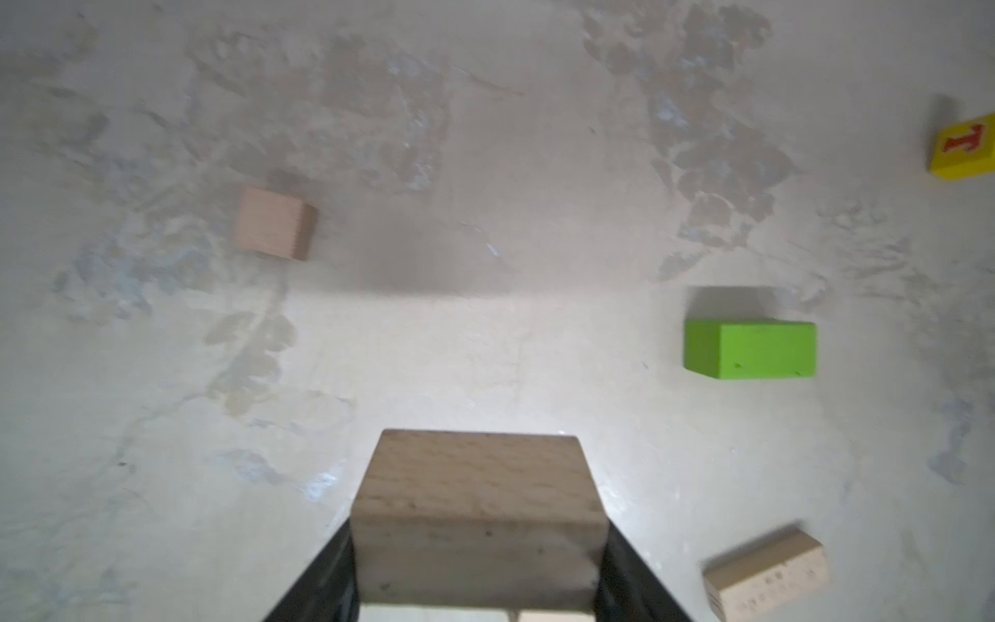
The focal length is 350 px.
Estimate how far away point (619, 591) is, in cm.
6.6
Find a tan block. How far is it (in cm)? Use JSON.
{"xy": [478, 521], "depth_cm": 7.2}
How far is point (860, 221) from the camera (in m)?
0.235
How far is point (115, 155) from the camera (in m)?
0.187
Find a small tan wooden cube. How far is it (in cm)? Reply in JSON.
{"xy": [274, 227], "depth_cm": 17.7}
